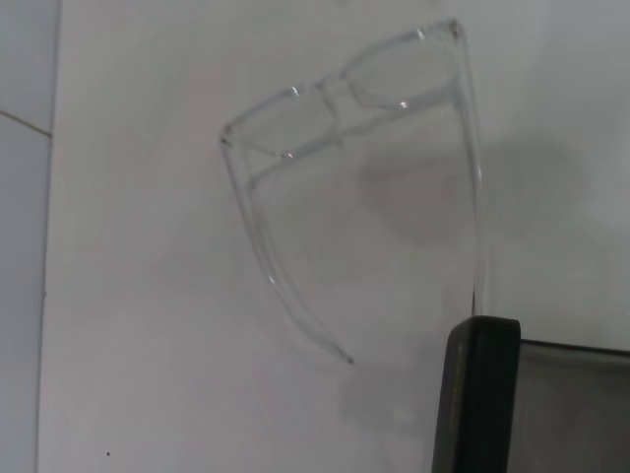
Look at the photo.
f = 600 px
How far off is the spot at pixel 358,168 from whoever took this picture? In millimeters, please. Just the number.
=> 350
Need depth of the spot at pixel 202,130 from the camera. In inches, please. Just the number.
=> 17.0
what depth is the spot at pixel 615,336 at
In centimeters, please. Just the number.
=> 25.5
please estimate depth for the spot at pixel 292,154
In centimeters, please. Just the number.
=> 38.0
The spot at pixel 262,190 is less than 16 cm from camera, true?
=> Nope.
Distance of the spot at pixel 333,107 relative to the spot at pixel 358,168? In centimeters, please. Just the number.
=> 4.9
